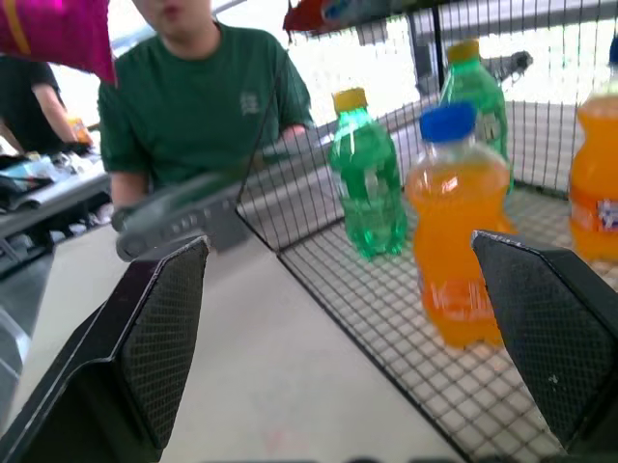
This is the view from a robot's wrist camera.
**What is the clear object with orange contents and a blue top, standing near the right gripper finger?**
A bottle of orange drink

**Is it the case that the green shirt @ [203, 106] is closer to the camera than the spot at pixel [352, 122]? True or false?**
False.

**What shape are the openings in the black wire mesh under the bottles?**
Small squares

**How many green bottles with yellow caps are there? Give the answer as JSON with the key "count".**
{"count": 2}

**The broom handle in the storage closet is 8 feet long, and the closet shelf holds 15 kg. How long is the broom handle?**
The broom handle is 8 feet long.

